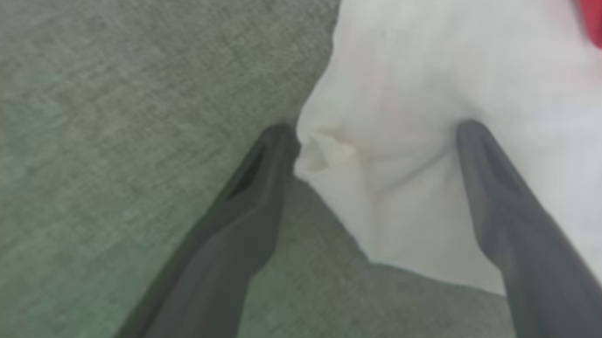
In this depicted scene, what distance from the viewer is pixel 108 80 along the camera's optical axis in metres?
0.08

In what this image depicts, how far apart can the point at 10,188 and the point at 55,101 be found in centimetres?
1.7

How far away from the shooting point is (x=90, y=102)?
3.35 inches

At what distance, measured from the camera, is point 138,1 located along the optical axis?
3.18 inches

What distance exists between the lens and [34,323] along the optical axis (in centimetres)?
9.4

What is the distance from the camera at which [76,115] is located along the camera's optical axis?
0.09m

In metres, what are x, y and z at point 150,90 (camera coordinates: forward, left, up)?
(0.086, 0.028, 0.015)

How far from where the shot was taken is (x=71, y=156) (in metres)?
0.09

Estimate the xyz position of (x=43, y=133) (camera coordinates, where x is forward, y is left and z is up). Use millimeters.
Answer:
(86, 45, 7)

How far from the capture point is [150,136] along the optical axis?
0.09 meters

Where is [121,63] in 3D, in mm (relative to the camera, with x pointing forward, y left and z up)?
(84, 32, 20)

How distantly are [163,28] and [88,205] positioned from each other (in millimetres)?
36

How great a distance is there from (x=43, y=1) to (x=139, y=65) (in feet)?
0.06

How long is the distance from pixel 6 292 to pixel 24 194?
0.74 inches

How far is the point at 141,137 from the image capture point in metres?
0.09

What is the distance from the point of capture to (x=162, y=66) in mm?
85
